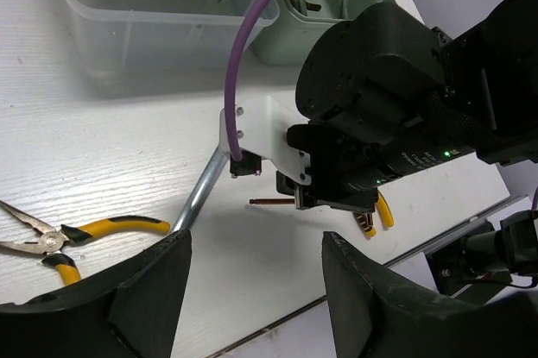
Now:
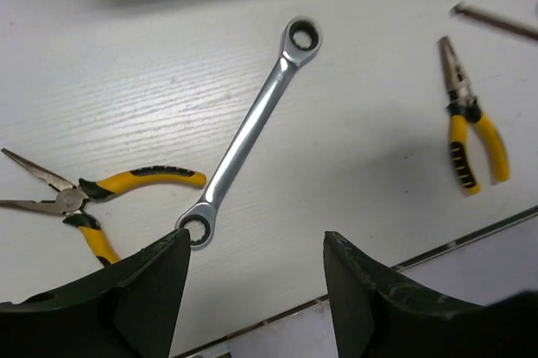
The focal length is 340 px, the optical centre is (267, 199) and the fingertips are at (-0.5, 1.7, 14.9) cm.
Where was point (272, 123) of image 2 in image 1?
[219, 184]
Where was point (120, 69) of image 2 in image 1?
[99, 142]
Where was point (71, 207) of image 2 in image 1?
[52, 247]
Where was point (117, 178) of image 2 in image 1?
[96, 223]
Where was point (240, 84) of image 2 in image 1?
[193, 156]
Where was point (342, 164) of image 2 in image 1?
[275, 215]
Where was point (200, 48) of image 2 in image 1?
[162, 130]
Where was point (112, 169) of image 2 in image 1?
[88, 218]
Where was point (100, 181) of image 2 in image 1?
[81, 226]
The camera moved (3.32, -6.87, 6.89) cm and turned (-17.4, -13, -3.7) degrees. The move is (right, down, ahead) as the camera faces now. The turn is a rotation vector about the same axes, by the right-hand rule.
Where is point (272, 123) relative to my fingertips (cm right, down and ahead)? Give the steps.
Same point in image 1: (219, 184)
Lens distortion: small
With the camera's turn undone = (219, 184) rotated by (17.4, 13, 3.7) degrees = (301, 75)
Shift in y = 75 - 123 = -48 px
Pixels from centre = 75 - 199 = -124 px
Depth = (focal length · move down - pixels from centre · move ahead) / shift = (340 · (-6.87) - (-124) · 6.89) / (-48) = (-2335.8 - (-854.36)) / (-48) = -1481.44 / (-48) = 30.9 cm
Right of the camera = (x - centre x) · depth / focal length = (272 - 267) · 30.9 / 340 = 0.5 cm
Down from the camera = (y - centre y) · depth / focal length = (123 - 199) · 30.9 / 340 = -6.9 cm
Offset = (right, down, depth) - fingertips = (0.5, -6.9, 30.9) - (-0.5, 1.7, 14.9) = (1.0, -8.6, 16.0) cm
Between the fingers? no
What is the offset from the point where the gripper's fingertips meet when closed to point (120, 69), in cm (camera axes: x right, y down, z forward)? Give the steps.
Same point in image 1: (99, 142)
Lens distortion: small
With the camera's turn undone = (99, 142) rotated by (17.4, 13, 3.7) degrees = (182, 27)
Shift in x = 182 - 120 = 62 px
Pixels from centre = 182 - 267 = -85 px
Depth = (focal length · move right - pixels from centre · move ahead) / shift = (340 · 3.32 - (-85) · 6.89) / 62 = (1128.8 - (-585.65)) / 62 = 1714.45 / 62 = 27.7 cm
Right of the camera ≈ -12.1 cm
Down from the camera ≈ -10.8 cm
Offset = (right, down, depth) - fingertips = (-12.1, -10.8, 27.7) - (-0.5, 1.7, 14.9) = (-11.6, -12.5, 12.8) cm
Between the fingers? no
